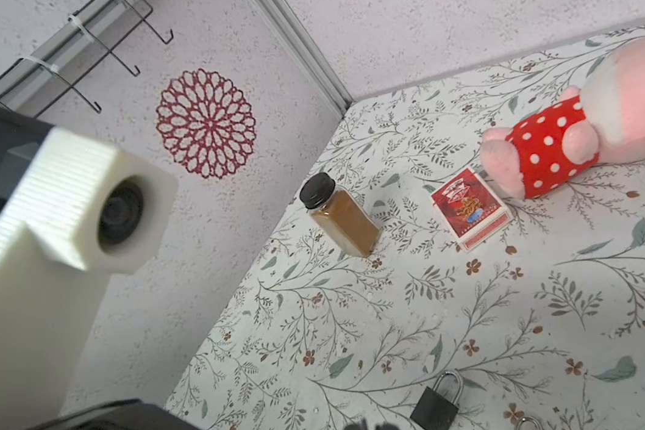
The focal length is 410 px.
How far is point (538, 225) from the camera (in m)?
0.392
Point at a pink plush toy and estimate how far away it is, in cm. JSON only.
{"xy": [616, 113], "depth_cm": 32.2}
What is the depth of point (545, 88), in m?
0.506
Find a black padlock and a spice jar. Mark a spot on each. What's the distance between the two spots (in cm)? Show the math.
Black padlock: pixel (439, 407), depth ≈ 32.9 cm
Spice jar: pixel (339, 221), depth ≈ 47.3 cm
Gap across the image ≈ 16.6 cm
Depth gap = 47.3 − 32.9 = 14.4 cm
Straight-line distance = √(gap across the image² + depth gap²) = √(16.6² + 14.4²) = 22.0 cm
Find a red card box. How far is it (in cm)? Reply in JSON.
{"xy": [470, 209], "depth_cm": 42.7}
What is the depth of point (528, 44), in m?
0.608
